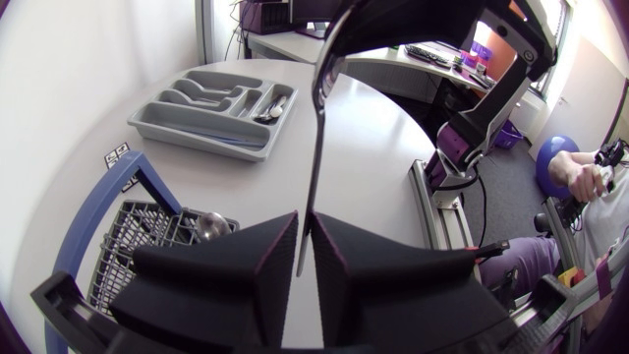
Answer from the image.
(1) How much extra distance from the camera does the spot at pixel 153,23 have compared with the spot at pixel 129,135 (centimetres)?
Solution: About 17.6 cm
(2) Work out which of the spot at pixel 347,13 and the spot at pixel 357,69 is closer to the camera.
Solution: The spot at pixel 347,13
(3) Camera-to-spot at pixel 159,195 range (centimetres)?
Solution: About 16.2 cm
(4) Tell me how far into the scene the spot at pixel 479,156 sits, measured from the camera. I need it in centimetres.
Solution: About 27.3 cm
(5) Distance from the spot at pixel 129,135 to the spot at pixel 297,308 (centimetres)?
Solution: About 55.2 cm
(6) Camera distance of the spot at pixel 297,308 (centimetres)?
Solution: About 24.2 cm
(7) Based on this photo, what's the distance between the spot at pixel 159,195 and the spot at pixel 357,69 (centimetres)?
Solution: About 225.4 cm
(8) How far is the spot at pixel 153,23 away from the spot at pixel 347,13 (centimetres)?
Solution: About 97.6 cm
